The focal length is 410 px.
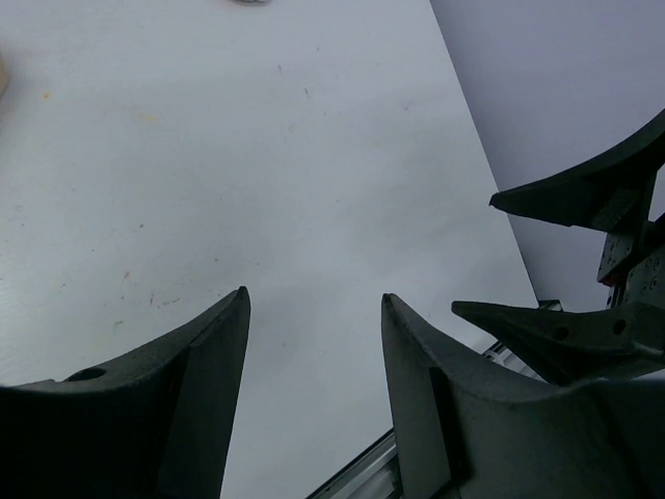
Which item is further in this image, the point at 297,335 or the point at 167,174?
the point at 297,335

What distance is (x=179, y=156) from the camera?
0.359 m

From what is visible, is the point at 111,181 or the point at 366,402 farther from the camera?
the point at 366,402

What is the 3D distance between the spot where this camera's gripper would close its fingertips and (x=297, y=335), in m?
0.254

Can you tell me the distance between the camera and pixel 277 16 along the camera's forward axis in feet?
1.432

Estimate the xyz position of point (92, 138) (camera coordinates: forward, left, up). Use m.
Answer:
(0.324, 0.192, 0.091)

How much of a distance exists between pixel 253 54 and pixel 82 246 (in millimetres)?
249

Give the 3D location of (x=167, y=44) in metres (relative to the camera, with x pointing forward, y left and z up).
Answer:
(0.368, 0.149, 0.190)

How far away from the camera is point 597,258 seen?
0.562 metres

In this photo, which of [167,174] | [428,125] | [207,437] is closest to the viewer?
[207,437]

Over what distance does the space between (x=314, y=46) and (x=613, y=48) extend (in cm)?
34.8

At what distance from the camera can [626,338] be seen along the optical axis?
16.1cm

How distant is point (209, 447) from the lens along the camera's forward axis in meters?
0.102

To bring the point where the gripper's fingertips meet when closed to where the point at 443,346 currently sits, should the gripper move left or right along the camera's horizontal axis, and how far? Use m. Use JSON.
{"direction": "right", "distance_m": 0.032}

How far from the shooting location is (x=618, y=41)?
0.462 metres

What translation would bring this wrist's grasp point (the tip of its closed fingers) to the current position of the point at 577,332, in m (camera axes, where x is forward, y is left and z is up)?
(0.041, -0.122, -0.020)

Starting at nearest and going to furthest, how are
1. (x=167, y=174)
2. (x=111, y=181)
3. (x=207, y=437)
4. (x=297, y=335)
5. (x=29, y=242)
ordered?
(x=207, y=437), (x=29, y=242), (x=111, y=181), (x=167, y=174), (x=297, y=335)

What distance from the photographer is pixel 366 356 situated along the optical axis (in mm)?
433

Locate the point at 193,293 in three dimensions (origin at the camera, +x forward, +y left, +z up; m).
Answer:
(0.349, 0.118, -0.036)

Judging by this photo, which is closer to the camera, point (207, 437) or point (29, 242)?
point (207, 437)

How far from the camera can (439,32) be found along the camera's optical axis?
580mm

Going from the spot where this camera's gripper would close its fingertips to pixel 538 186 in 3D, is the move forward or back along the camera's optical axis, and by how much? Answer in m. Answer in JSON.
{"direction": "forward", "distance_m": 0.112}

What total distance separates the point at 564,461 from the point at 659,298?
0.178 metres

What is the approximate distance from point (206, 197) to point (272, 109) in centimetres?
12.1

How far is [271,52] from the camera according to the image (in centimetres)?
42.6

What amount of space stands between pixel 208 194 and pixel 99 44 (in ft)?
0.496

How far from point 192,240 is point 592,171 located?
0.301m
